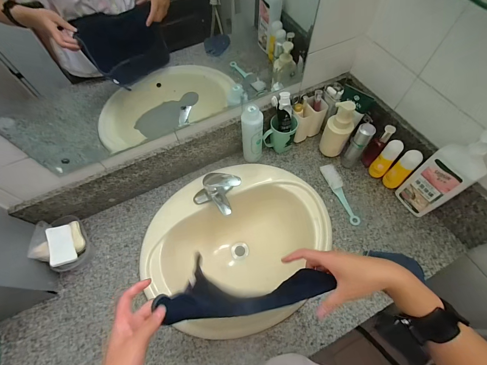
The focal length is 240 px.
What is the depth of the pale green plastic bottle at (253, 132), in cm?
72.3
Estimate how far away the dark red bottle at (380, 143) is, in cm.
71.4
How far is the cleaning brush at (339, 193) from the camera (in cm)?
72.3
